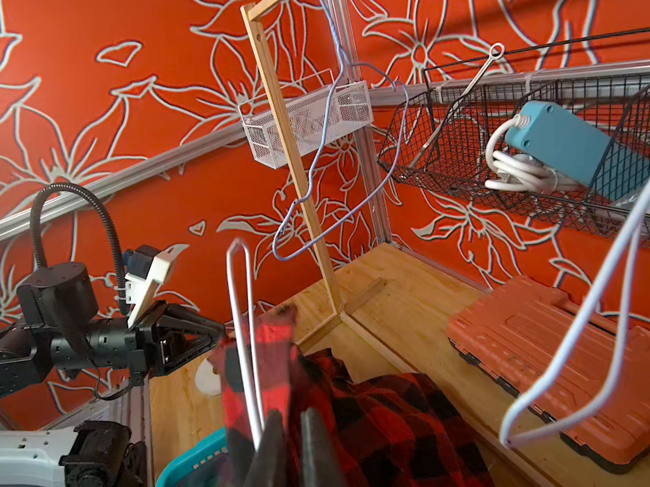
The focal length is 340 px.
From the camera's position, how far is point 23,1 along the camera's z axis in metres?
0.539

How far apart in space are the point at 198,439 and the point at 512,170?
2.112 feet

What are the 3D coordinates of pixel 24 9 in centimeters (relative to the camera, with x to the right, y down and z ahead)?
(-52.6, -38.1, 54.2)

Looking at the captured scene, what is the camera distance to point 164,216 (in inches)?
29.52

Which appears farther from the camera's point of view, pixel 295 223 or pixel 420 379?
pixel 295 223

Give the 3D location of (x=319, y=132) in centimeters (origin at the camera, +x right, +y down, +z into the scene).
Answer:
(-1.4, -21.1, 69.3)

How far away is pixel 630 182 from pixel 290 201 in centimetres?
65.2

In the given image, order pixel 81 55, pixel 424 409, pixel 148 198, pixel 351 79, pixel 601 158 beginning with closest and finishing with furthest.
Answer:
1. pixel 601 158
2. pixel 424 409
3. pixel 81 55
4. pixel 148 198
5. pixel 351 79

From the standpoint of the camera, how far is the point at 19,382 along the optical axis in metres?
0.386

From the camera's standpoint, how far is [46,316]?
0.382 m

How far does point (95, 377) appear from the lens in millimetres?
775

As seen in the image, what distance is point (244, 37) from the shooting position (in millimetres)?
724

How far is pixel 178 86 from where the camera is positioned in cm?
68.9

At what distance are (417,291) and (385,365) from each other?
21.3 centimetres

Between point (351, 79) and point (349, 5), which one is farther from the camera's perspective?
point (351, 79)

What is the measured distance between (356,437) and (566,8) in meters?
0.539

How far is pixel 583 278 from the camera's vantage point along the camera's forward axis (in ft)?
1.958

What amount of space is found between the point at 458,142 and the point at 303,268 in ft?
1.636

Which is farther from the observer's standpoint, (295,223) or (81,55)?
(295,223)

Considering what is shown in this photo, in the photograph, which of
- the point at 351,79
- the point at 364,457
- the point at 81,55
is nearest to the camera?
the point at 364,457

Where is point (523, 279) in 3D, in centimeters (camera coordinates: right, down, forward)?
(36.3, 6.2, 67.2)

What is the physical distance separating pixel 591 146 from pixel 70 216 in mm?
855

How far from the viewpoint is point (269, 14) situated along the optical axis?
736mm
